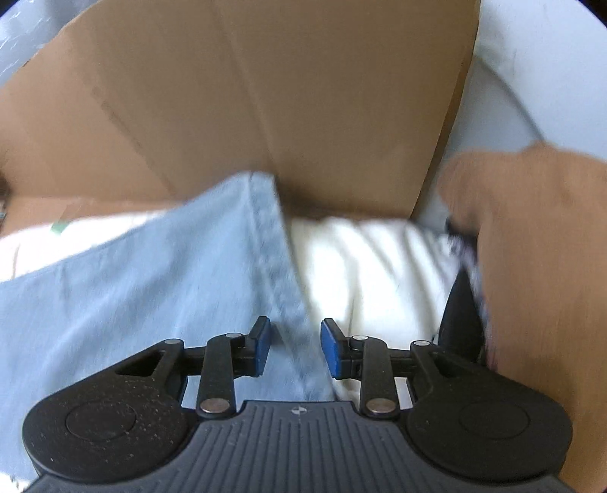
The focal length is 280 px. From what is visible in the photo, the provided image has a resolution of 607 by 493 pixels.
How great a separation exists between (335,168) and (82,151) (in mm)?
280

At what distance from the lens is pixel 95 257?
0.225 meters

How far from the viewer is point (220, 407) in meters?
0.057

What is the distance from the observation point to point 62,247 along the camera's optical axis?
244 millimetres

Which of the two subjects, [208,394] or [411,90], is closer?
[208,394]

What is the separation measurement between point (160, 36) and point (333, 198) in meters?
0.176

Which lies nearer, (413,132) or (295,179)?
(413,132)

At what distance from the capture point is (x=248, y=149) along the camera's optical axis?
0.192 meters

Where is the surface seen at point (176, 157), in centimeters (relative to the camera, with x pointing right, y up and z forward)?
(-10.7, 8.8, 21.7)

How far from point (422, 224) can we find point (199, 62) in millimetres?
207

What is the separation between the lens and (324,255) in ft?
0.694

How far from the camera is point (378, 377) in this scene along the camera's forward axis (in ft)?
0.234

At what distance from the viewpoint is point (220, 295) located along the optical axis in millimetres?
190

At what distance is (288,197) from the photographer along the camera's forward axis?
0.777 feet

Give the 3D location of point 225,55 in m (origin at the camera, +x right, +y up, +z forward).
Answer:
(-0.041, 0.111, 0.121)

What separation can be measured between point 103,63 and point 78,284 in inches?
7.86

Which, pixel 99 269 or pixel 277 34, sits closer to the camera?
pixel 277 34
